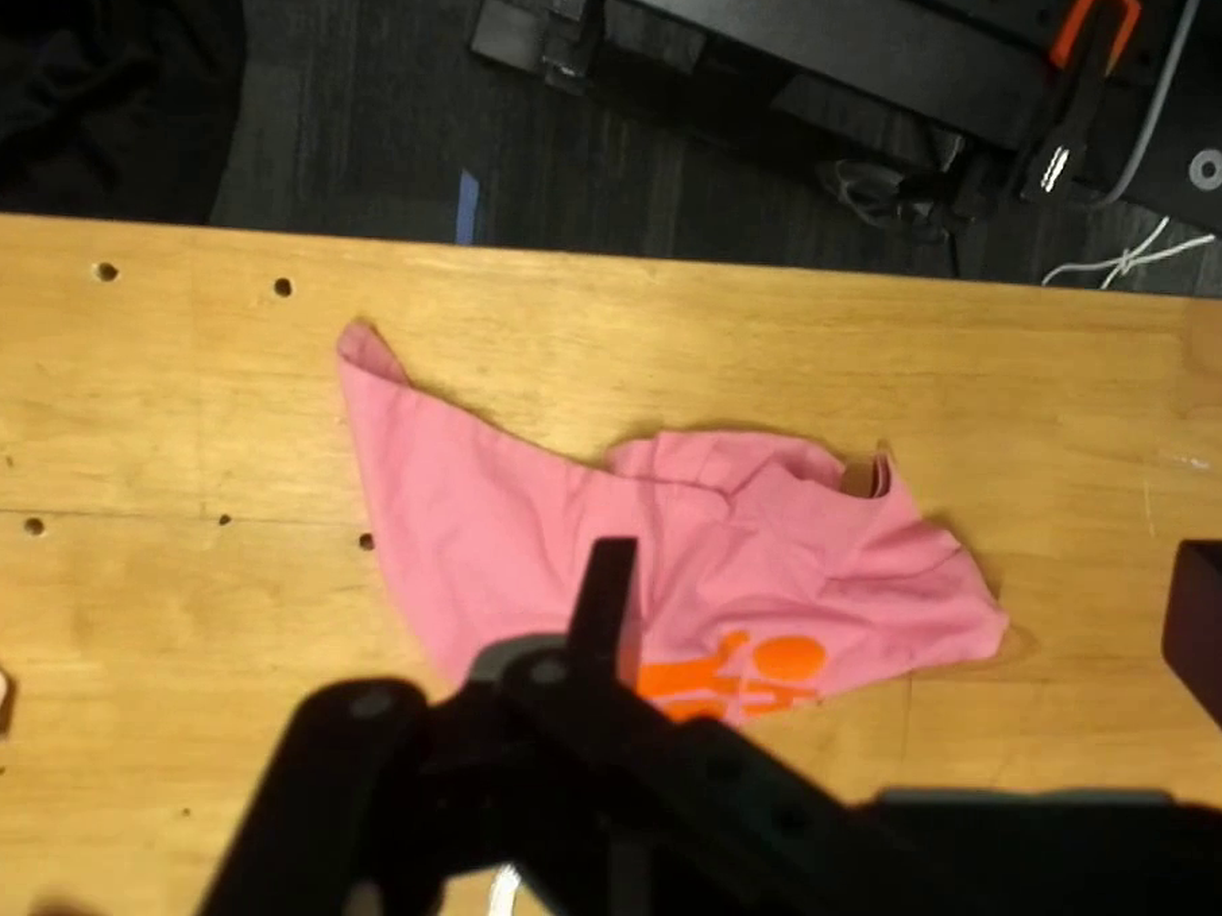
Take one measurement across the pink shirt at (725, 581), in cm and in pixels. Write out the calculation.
Actual size ~ 33.0 cm
Edges: (364, 491), (996, 650)
Size in the image = sqrt((996 - 364)**2 + (650 - 491)**2) = 652 px
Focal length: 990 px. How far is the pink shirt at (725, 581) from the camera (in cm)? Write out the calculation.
Distance from the camera = focal length * actual size / size in the image = 990 * 33.0 / 652 = 50.1 cm
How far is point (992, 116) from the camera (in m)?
0.478
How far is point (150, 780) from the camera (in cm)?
52.0
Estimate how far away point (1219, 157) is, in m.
0.493
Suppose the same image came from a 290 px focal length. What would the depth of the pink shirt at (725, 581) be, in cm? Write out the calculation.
Distance from the camera = focal length * actual size / size in the image = 290 * 33.0 / 652 = 14.7 cm
